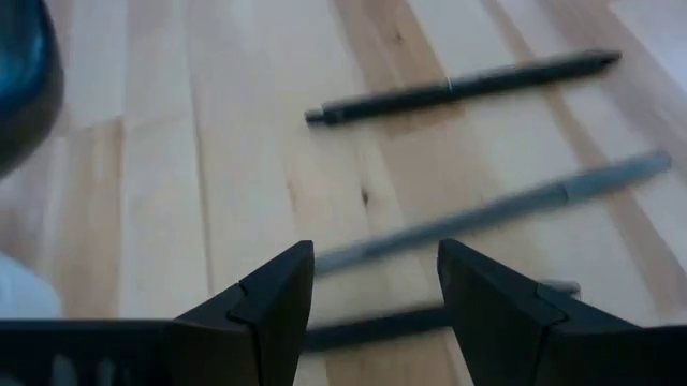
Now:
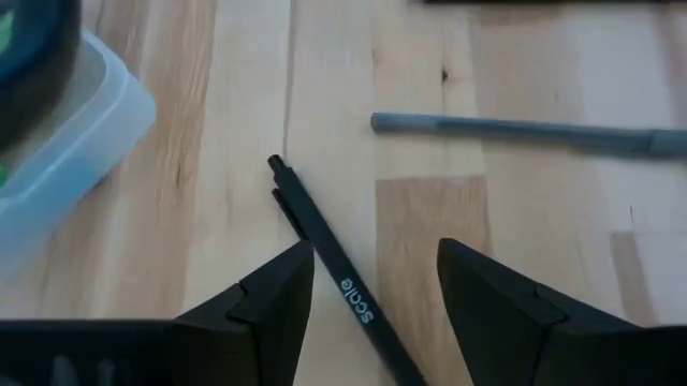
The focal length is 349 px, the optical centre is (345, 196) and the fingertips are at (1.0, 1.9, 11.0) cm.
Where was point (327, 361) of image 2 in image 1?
out of view
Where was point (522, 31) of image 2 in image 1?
[429, 136]
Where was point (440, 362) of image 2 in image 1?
out of view
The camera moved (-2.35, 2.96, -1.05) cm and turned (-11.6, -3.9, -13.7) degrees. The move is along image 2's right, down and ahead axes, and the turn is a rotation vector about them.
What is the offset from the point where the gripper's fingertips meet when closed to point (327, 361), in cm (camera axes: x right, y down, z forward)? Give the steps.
Same point in image 1: out of view, so can't triangulate
Depth ~ 13.9 cm
Right of the camera = (x - centre x) * depth / focal length = (327 - 345) * 13.9 / 349 = -0.7 cm
Down from the camera = (y - centre y) * depth / focal length = (361 - 196) * 13.9 / 349 = 6.6 cm
From the fingertips = (right, down, depth) - fingertips = (-0.7, 6.6, 13.9) - (1.0, 1.9, 11.0) = (-1.7, 4.7, 2.9) cm
If I closed now, would that point be between the fingertips? no
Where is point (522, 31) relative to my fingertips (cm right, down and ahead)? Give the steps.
Same point in image 1: (429, 136)
Lens distortion: small
Corrected for the turn = (429, 136) rotated by (11.6, 3.9, 13.7) degrees = (481, 85)
Disparity in y = 85 - 31 = 54 px
Pixels from centre = 85 - 196 = -111 px
Depth = (focal length * move down - pixels from centre * move ahead) / disparity = (349 * 2.96 - (-111) * (-1.05)) / 54 = (1033.04 - 116.55) / 54 = 916.49 / 54 = 17.0 cm
Right of the camera ~ 8.8 cm
Down from the camera ~ -8.1 cm
From the fingertips = (right, down, depth) - fingertips = (8.8, -8.1, 17.0) - (1.0, 1.9, 11.0) = (7.8, -10.0, 6.0) cm
If I closed now, would that point be between the fingertips? no
